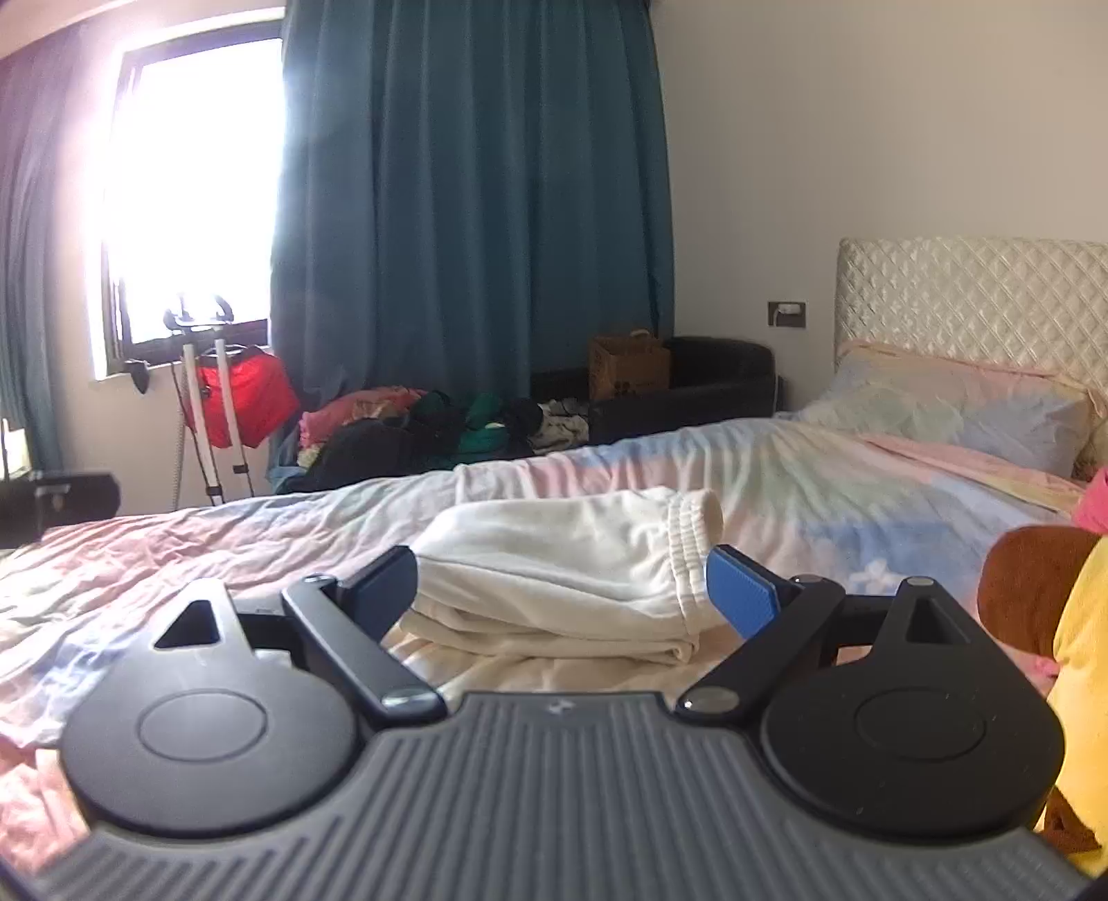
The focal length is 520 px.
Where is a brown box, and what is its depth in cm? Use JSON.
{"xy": [626, 357], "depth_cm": 178.3}
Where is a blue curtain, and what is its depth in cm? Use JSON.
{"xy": [471, 195], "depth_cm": 172.6}
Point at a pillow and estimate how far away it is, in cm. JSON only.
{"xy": [969, 409], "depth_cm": 75.7}
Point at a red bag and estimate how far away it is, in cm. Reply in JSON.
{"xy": [242, 396], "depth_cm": 131.5}
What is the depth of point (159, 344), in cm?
149.4
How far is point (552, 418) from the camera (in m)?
1.70
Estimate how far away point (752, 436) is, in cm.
99.1
